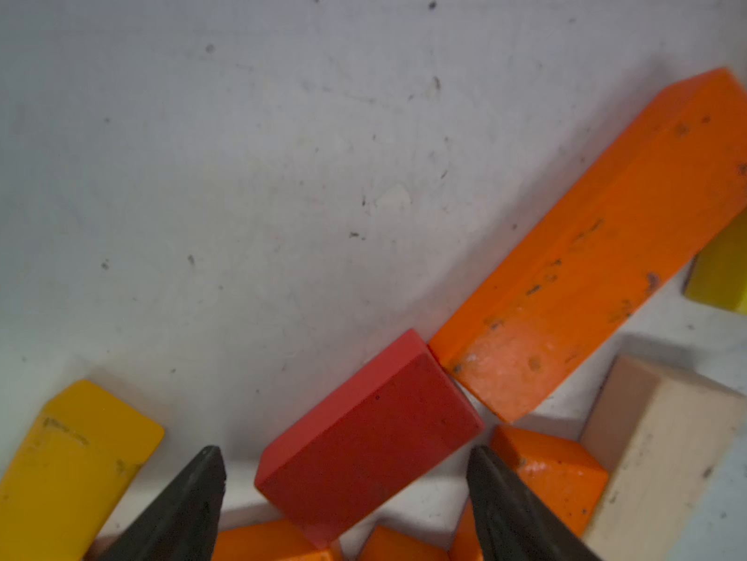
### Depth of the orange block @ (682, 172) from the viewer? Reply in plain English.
The camera is 7.4 centimetres from the orange block @ (682, 172).

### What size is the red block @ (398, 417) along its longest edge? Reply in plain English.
Around 6.1 centimetres, longest side.

